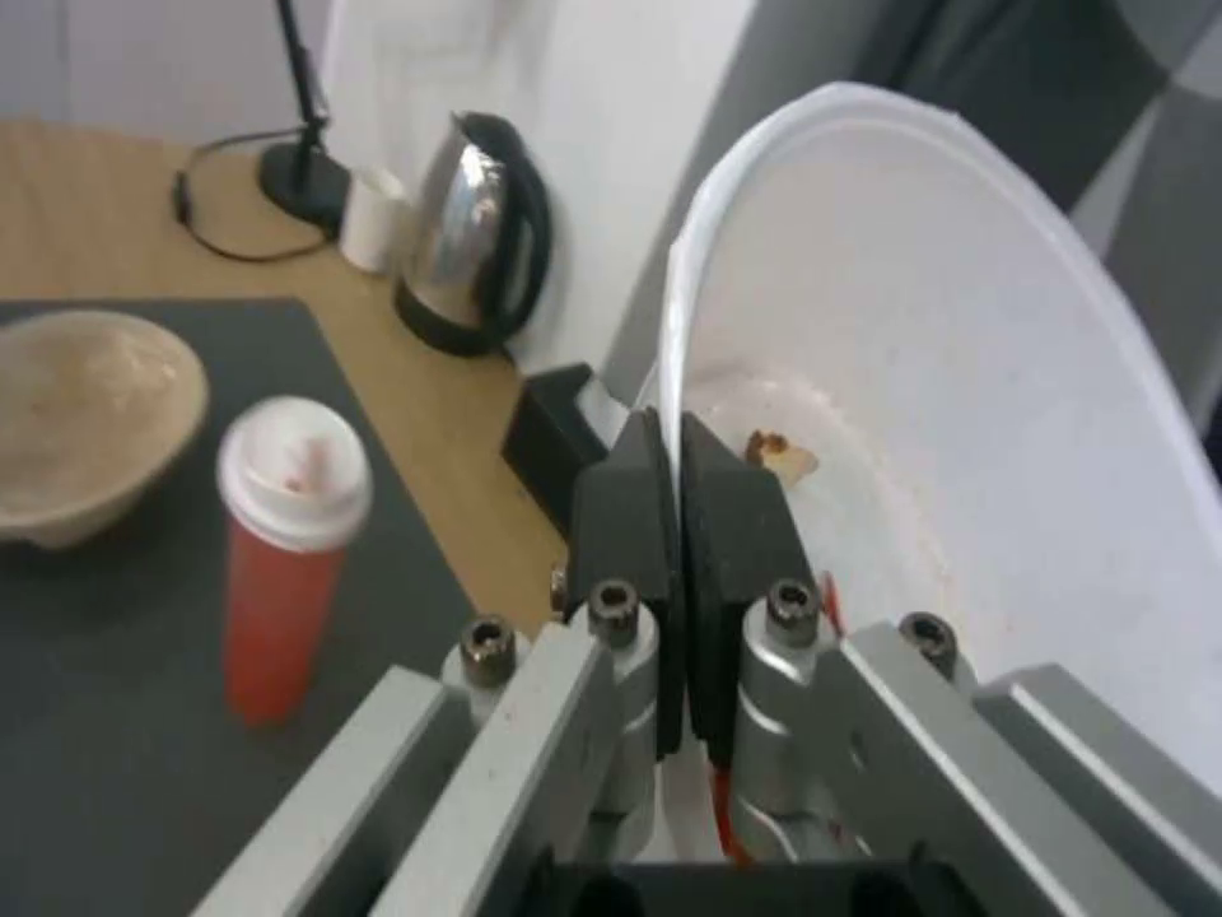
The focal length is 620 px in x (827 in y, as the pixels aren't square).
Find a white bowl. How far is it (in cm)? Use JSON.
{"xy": [103, 392], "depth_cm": 53.3}
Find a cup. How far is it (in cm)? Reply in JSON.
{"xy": [294, 482], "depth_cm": 37.4}
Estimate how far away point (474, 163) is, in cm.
78.4
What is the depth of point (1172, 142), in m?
1.27
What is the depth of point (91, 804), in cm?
40.2
